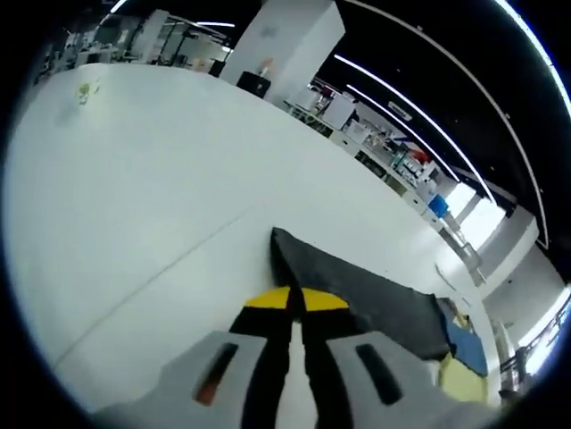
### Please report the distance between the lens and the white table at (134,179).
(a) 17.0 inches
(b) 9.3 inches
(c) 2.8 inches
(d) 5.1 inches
(d)

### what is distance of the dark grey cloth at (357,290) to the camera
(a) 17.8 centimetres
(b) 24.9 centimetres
(a)

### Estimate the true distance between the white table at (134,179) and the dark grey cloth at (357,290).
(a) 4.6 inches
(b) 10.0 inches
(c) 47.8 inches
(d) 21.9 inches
(b)

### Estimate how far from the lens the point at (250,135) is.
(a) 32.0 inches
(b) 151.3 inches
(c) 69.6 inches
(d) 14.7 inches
(d)

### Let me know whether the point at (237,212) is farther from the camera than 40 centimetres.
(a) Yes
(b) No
(b)

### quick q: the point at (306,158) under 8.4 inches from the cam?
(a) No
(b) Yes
(a)

